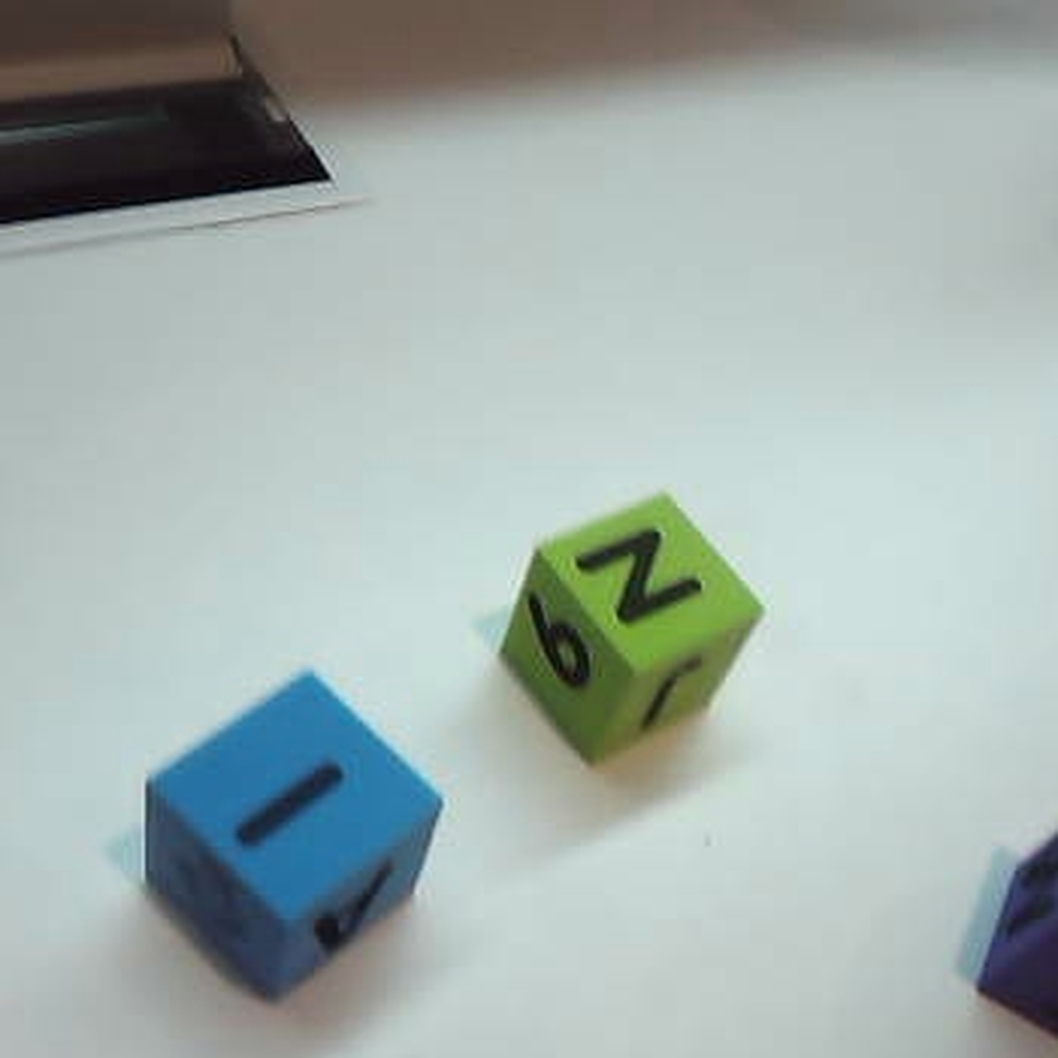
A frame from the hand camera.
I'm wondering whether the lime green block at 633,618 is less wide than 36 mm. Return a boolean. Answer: false
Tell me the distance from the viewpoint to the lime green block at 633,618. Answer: I'd estimate 383 mm.
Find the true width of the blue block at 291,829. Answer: 67 mm or so.
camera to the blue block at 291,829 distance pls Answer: Looks like 322 mm.
